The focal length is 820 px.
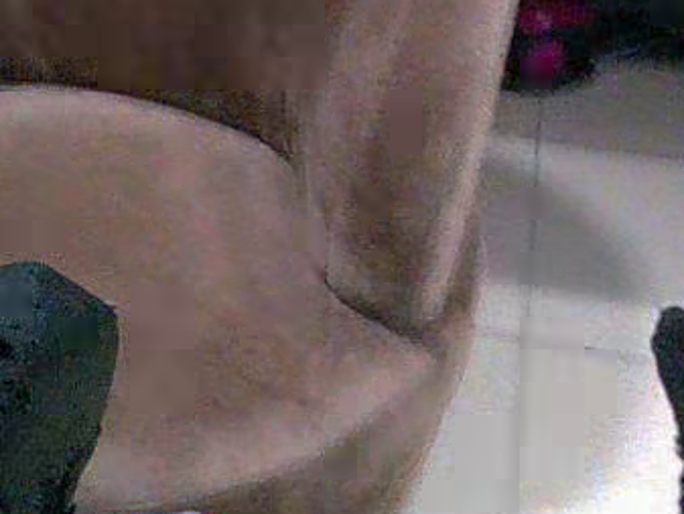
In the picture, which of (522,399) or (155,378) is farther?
(522,399)

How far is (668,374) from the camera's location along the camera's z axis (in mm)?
103

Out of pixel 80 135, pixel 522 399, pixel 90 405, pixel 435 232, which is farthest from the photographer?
pixel 522 399

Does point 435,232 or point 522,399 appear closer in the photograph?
point 435,232

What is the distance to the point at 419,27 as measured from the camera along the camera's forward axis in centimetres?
59.6

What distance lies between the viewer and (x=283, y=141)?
0.843 m

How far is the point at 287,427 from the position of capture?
0.612m

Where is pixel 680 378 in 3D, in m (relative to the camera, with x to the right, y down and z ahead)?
(0.040, 0.015, 0.099)

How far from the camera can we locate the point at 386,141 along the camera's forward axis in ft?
1.955

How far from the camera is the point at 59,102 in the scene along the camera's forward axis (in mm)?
918

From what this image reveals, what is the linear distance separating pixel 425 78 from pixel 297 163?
0.234 m

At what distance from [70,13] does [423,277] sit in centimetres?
53.7

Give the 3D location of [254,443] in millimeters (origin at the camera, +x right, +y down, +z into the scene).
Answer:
(-63, 136, 600)

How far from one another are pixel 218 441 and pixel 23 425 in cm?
54.0

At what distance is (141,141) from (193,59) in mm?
108

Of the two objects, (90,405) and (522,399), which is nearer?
(90,405)

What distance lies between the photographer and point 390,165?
1.957 ft

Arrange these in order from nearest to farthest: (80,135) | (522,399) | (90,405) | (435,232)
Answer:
(90,405), (435,232), (80,135), (522,399)

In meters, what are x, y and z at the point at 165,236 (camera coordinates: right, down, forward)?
(-0.157, -0.017, 0.730)

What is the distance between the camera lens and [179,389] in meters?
0.612

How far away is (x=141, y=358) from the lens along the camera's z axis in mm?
626

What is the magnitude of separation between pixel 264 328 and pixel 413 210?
0.159 m

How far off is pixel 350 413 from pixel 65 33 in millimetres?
566
